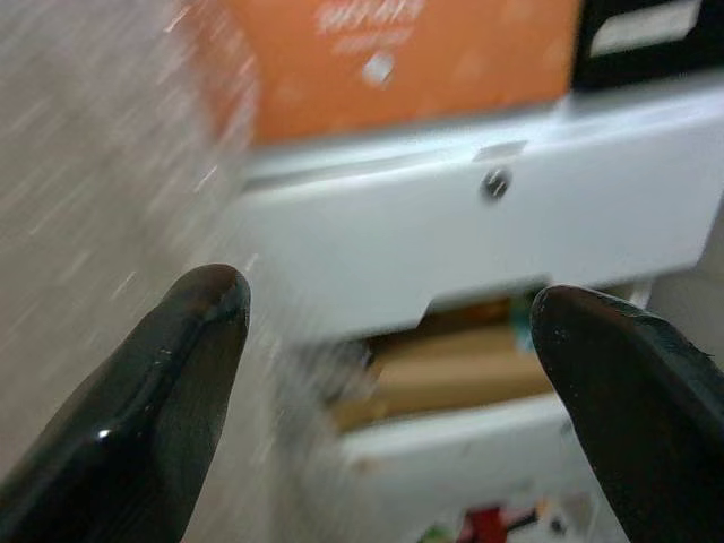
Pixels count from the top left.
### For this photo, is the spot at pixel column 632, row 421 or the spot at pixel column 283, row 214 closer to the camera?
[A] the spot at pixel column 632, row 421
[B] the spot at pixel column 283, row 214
A

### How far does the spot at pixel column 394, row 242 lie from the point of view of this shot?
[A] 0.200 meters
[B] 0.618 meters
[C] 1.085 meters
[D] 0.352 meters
D

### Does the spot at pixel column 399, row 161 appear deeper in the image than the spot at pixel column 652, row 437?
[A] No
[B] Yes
B

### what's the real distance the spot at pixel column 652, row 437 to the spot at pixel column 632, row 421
0.004 meters

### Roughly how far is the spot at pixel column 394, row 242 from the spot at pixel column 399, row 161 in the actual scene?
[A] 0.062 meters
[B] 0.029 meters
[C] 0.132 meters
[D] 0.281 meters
A

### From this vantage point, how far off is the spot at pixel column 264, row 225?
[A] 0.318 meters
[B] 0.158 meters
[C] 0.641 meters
A

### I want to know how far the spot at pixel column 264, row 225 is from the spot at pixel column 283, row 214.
0.015 meters

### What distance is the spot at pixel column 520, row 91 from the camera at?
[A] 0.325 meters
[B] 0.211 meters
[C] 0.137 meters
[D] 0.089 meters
A

